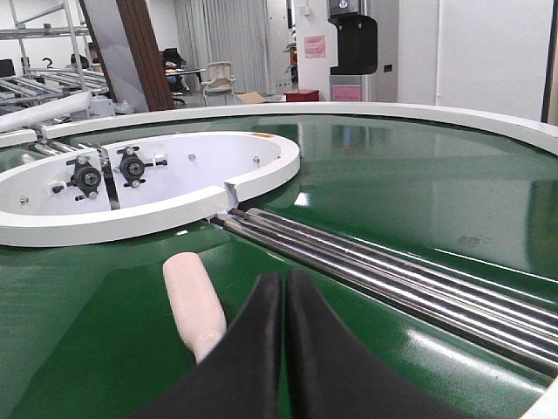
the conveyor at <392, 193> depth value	732 millimetres
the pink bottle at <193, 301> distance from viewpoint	358 millimetres
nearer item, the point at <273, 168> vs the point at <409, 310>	the point at <409, 310>
